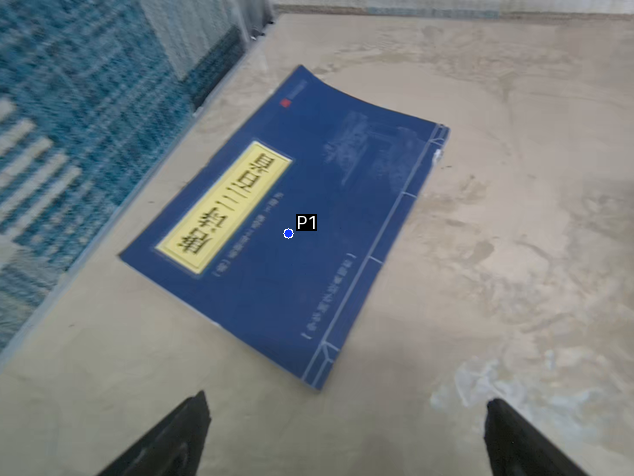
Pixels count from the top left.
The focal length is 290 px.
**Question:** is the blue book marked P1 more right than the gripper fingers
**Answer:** no

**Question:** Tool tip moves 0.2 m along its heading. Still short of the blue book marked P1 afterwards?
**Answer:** no

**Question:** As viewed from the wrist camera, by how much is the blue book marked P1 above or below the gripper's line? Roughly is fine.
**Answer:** up 0.02 m

